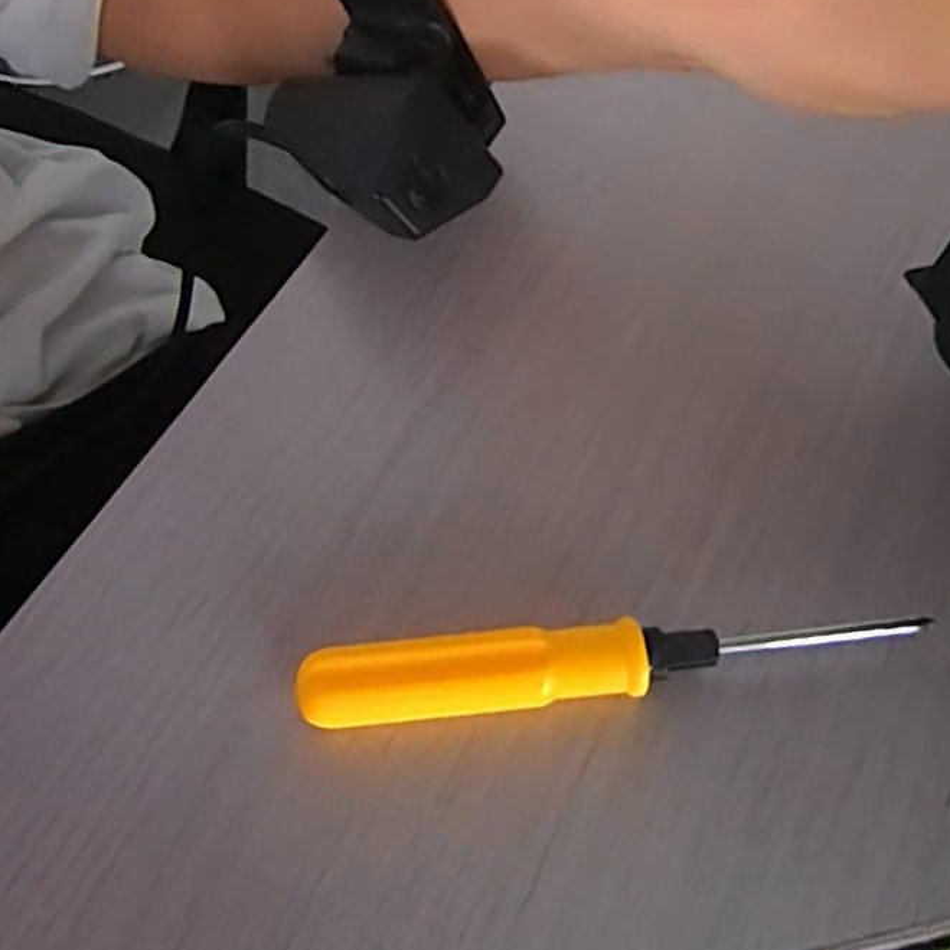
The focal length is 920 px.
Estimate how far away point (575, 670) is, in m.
0.18
